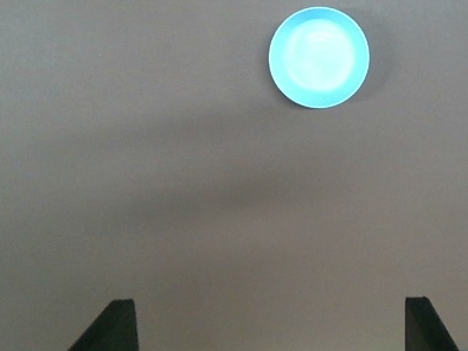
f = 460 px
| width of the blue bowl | 0.123 metres |
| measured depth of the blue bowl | 0.579 metres |
